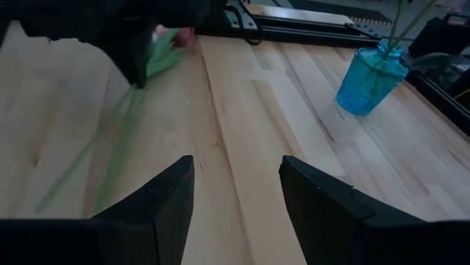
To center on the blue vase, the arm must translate right.
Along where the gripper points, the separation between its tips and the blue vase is 24.3 cm.
